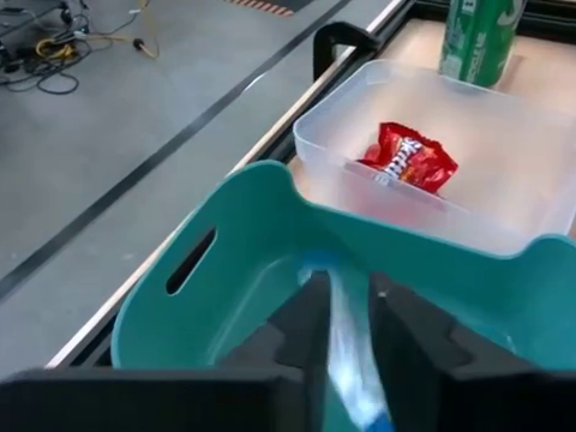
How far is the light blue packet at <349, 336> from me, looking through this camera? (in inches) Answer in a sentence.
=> The light blue packet at <349, 336> appears at a camera distance of 9.3 in.
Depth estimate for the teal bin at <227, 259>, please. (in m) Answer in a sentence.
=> From the lens, the teal bin at <227, 259> is about 0.243 m away.
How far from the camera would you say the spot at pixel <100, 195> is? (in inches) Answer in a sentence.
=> The z-distance from the camera to the spot at pixel <100, 195> is 63.4 in.
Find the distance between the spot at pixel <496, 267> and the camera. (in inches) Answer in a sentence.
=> The spot at pixel <496, 267> appears at a camera distance of 8.2 in.
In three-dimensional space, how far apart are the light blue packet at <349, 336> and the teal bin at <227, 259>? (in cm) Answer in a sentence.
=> The light blue packet at <349, 336> and the teal bin at <227, 259> are 8.9 cm apart.
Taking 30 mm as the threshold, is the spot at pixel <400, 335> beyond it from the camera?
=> Yes.
